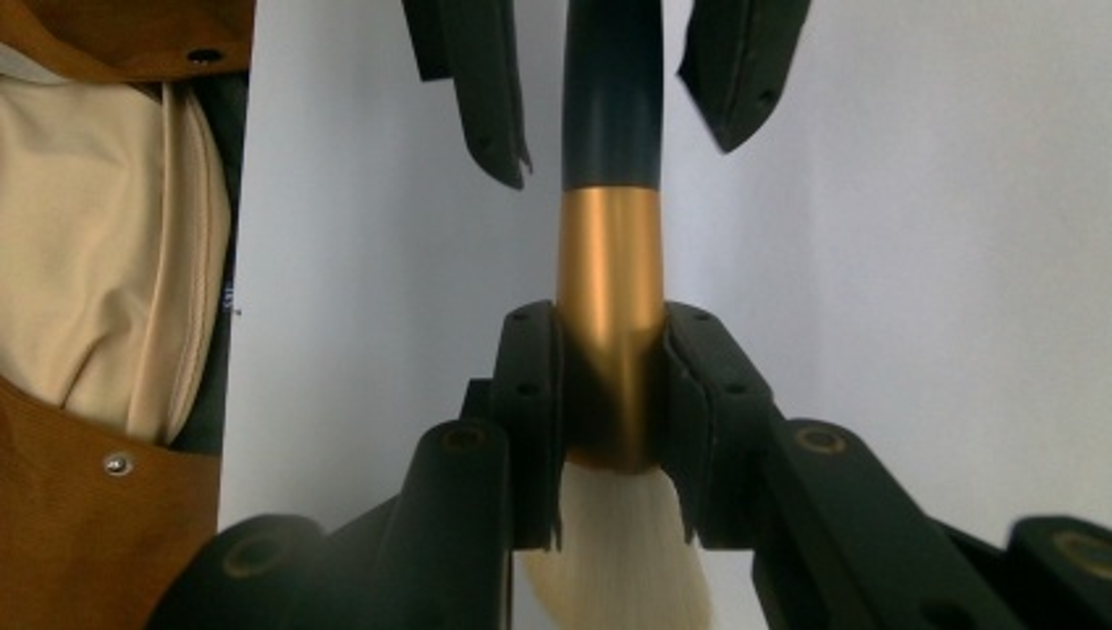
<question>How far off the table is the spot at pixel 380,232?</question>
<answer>It's 0.0 in up.</answer>
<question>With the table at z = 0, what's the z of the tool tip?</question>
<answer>The drop is 2.4 in.</answer>
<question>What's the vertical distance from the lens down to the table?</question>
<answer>It's 6.9 in up.</answer>
